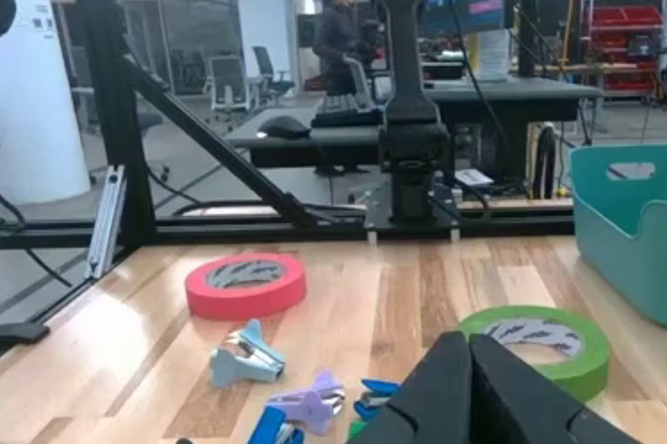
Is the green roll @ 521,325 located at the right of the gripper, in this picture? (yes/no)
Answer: Yes.
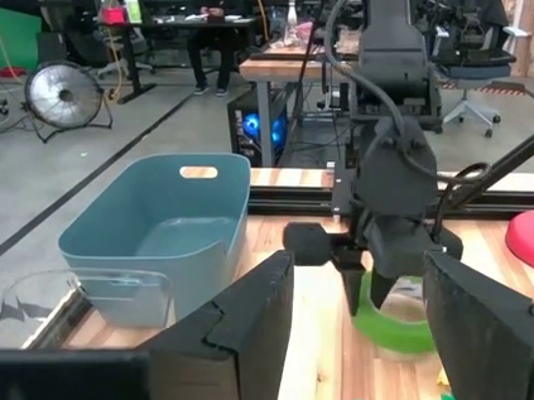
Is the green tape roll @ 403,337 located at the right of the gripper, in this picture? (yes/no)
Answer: Yes.
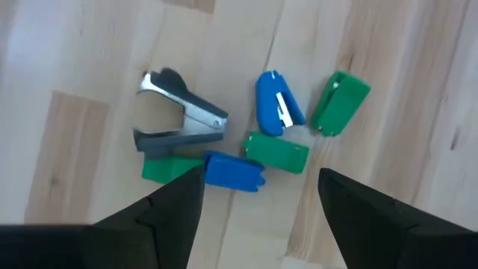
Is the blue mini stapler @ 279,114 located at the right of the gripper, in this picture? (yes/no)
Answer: Yes.
